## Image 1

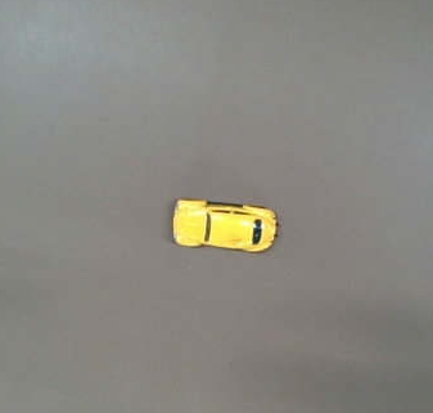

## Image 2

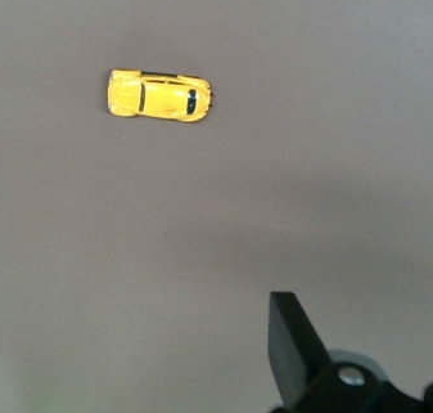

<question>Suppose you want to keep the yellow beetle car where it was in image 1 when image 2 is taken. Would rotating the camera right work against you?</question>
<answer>yes</answer>
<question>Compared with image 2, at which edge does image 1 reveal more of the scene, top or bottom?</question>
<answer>top</answer>
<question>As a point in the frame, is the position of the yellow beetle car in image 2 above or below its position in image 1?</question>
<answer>above</answer>
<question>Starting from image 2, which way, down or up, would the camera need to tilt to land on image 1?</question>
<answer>up</answer>
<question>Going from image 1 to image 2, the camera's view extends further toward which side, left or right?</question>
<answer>right</answer>
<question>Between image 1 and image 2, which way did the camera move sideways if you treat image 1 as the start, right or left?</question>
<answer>right</answer>
